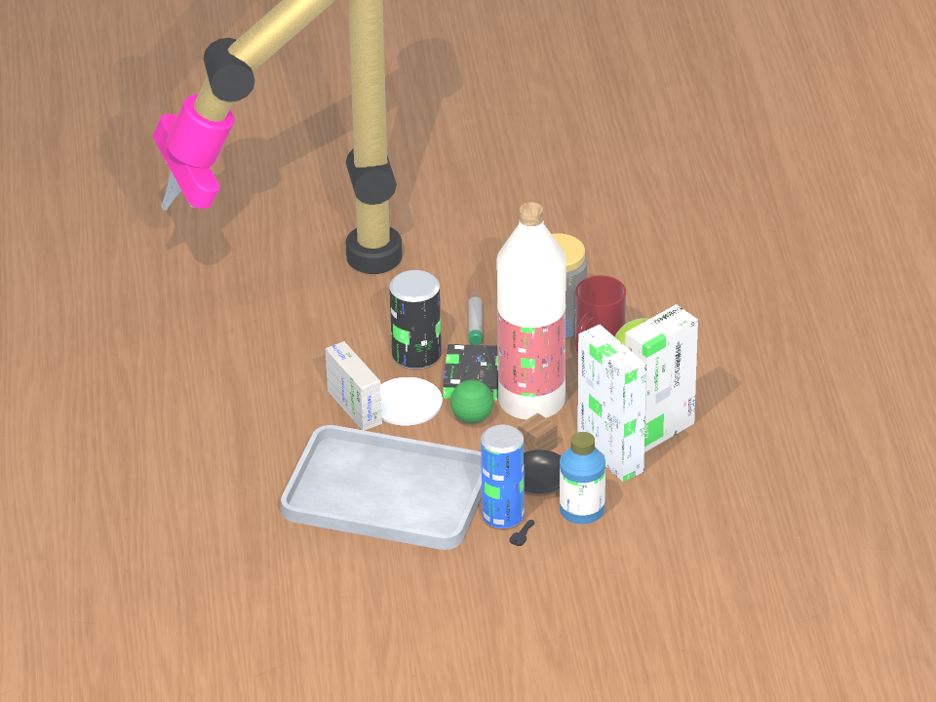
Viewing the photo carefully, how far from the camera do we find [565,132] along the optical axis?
16.575ft

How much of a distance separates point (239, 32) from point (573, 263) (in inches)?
35.13

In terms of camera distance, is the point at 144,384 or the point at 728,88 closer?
the point at 144,384

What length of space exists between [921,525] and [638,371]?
408 mm

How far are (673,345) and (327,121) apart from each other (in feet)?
2.842

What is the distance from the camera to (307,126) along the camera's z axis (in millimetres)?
5072

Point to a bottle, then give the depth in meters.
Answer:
[582, 481], 4.354 meters

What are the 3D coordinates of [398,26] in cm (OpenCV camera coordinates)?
(-10.5, -48.9, 526.8)

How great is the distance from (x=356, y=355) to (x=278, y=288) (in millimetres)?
274

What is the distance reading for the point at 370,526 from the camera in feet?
14.356

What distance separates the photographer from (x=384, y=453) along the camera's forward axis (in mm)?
4505

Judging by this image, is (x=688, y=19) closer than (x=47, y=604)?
No

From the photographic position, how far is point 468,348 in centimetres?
463.2

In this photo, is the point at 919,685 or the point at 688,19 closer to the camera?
the point at 919,685

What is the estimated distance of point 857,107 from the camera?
5.089 meters

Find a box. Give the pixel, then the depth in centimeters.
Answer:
(353, 386), 451.8 centimeters

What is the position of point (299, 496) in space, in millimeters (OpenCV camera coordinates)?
(-214, 186, 4443)

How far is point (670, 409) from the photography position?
4.494 m

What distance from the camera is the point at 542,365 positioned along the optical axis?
4501 millimetres
